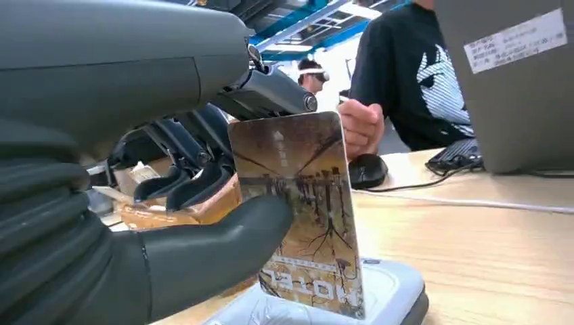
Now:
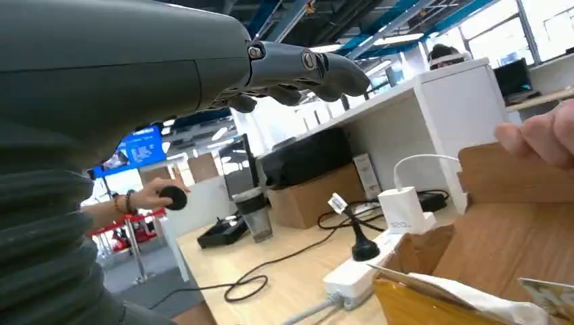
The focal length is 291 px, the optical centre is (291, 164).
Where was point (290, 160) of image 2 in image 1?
[133, 140]
